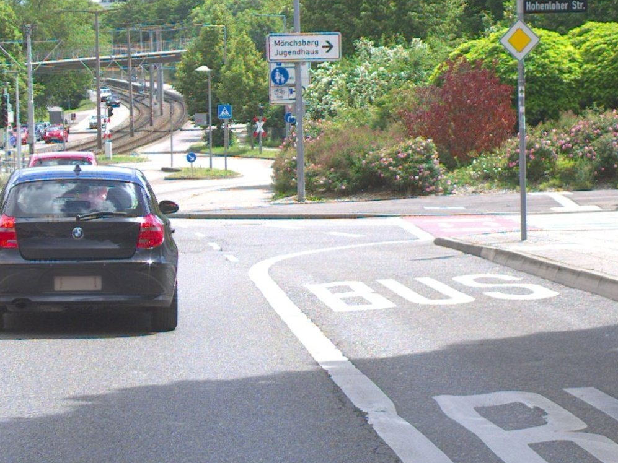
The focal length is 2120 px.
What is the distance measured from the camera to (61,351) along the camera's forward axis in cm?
1611

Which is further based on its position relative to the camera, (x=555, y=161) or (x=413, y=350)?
(x=555, y=161)

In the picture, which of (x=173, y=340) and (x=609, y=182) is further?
(x=609, y=182)

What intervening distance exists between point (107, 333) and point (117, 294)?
0.91m

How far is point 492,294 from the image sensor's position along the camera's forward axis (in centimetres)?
2076

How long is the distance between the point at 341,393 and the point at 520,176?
3329 cm

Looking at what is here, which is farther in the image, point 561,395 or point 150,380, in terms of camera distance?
point 150,380

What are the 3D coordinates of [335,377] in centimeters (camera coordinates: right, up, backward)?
(17, -99, -1450)

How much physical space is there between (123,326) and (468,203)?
77.6ft

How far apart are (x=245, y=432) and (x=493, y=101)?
37078mm

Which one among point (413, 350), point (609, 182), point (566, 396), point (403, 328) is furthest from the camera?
point (609, 182)

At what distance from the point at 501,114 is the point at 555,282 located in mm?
26541

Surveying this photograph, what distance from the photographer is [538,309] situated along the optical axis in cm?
1893

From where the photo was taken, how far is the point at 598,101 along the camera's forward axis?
57.2 metres

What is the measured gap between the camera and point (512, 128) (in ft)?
160

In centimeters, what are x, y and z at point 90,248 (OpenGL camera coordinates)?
(-175, -14, -1694)

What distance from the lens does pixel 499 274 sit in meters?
23.6

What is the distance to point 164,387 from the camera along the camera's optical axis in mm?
13847

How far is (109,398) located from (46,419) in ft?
3.64

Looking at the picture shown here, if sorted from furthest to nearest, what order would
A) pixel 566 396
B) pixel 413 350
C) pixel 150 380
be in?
pixel 413 350 → pixel 150 380 → pixel 566 396

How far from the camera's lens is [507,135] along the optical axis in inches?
1918

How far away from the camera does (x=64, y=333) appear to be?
17.8m

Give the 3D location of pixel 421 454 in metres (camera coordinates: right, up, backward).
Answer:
(0.57, -1.12, -10.83)
